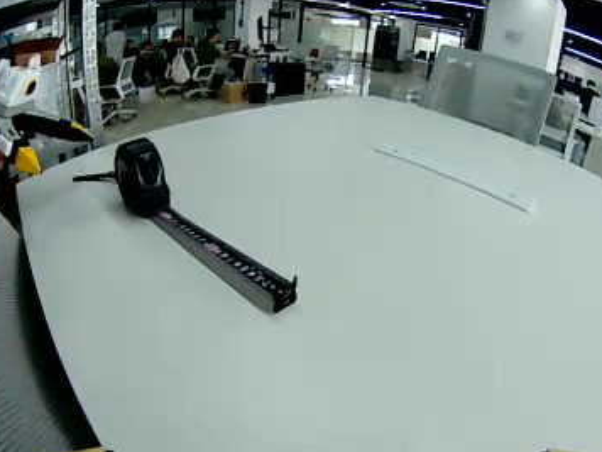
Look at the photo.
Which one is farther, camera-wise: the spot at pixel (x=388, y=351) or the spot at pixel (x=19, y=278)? The spot at pixel (x=19, y=278).
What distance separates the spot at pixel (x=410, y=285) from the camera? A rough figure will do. About 32 centimeters.
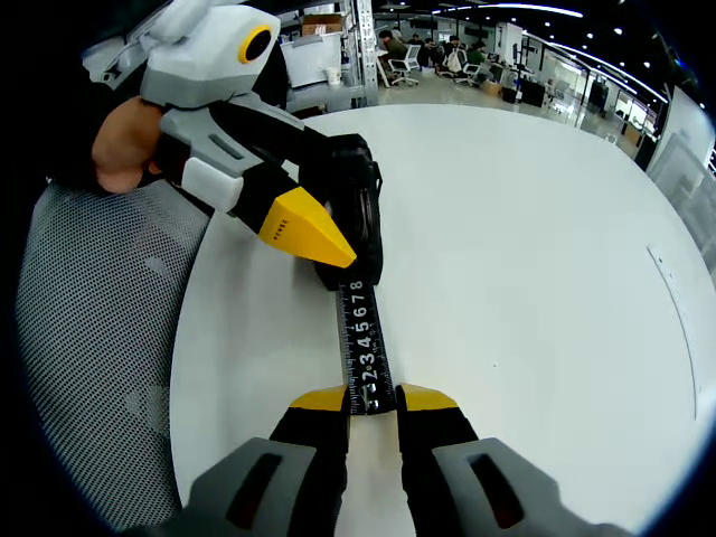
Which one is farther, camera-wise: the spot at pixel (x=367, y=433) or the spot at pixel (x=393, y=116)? The spot at pixel (x=393, y=116).
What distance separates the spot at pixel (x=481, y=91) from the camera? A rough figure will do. About 274 centimeters.
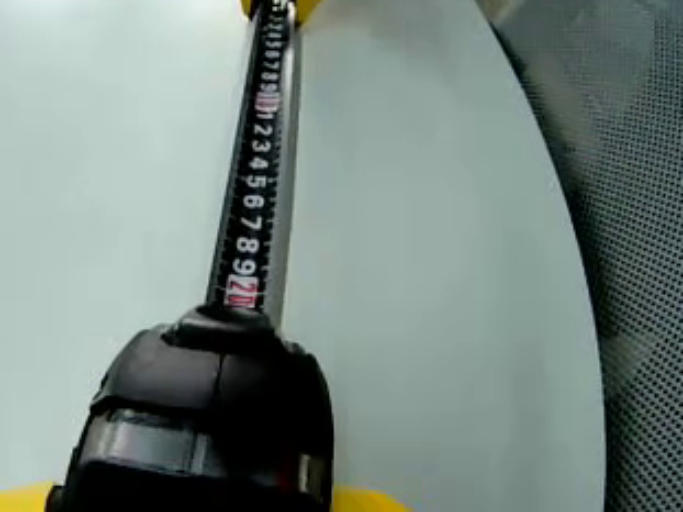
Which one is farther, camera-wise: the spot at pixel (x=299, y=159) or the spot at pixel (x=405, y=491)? The spot at pixel (x=299, y=159).
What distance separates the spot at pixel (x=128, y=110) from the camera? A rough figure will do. About 20 centimeters.
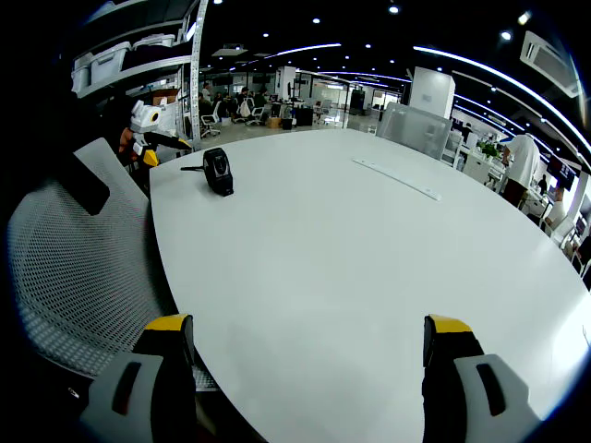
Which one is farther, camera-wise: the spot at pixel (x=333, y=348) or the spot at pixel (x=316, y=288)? The spot at pixel (x=316, y=288).
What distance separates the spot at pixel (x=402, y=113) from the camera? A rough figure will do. About 94 centimeters.
